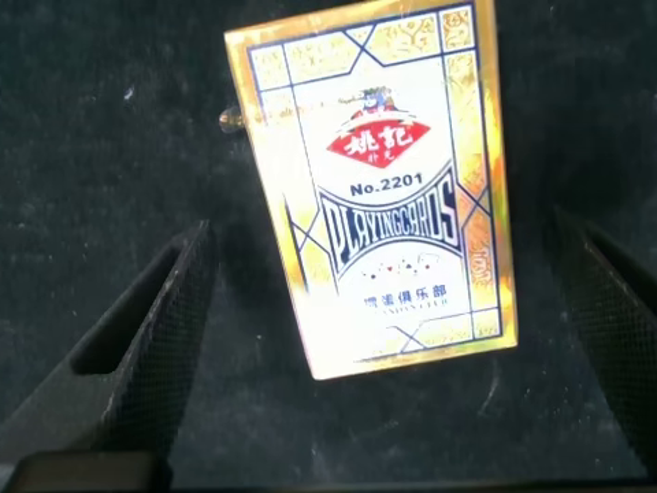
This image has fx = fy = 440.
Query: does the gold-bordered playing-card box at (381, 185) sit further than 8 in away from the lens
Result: No
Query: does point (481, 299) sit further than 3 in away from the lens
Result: Yes
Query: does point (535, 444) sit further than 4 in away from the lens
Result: Yes
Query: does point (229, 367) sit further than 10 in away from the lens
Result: No
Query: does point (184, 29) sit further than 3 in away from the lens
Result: Yes
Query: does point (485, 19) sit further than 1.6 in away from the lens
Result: Yes
